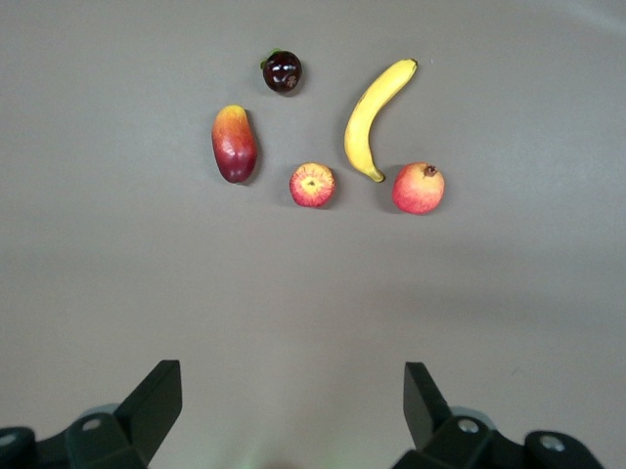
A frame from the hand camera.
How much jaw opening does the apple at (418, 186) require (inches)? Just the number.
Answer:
2.8
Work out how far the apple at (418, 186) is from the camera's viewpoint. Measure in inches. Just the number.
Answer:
21.8
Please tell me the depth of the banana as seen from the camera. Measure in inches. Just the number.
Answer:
22.4
